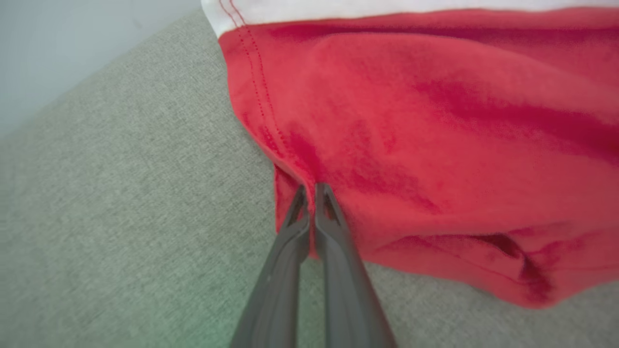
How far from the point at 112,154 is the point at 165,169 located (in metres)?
0.031

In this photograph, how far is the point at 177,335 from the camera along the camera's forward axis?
0.274 ft

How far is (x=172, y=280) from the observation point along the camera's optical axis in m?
0.090

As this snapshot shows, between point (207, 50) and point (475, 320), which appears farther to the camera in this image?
point (207, 50)

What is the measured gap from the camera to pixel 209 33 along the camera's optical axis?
137mm

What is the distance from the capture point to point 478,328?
0.291 feet

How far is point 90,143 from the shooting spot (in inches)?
4.47

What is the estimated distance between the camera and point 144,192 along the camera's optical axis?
0.336ft

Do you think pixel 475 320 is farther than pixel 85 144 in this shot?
No

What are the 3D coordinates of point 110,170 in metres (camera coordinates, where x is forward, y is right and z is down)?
(0.107, -0.093, -0.006)

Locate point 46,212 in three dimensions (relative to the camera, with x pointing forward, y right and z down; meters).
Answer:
(0.102, -0.121, 0.013)

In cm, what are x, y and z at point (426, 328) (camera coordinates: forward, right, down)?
(8.9, 4.5, 5.5)

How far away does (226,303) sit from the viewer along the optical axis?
3.43 inches

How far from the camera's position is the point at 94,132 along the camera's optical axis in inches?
4.55

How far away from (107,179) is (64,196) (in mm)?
22

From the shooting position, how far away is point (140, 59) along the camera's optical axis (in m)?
0.131

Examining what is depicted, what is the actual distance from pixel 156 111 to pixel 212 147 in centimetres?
4.0

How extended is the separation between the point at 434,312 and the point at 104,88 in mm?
196

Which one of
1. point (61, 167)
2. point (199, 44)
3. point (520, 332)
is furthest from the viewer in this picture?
point (199, 44)

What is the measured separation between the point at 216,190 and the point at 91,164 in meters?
0.066

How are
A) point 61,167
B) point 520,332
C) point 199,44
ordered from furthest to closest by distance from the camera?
point 199,44, point 61,167, point 520,332

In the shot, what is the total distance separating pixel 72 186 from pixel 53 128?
0.136 feet

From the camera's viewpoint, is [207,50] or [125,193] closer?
[125,193]
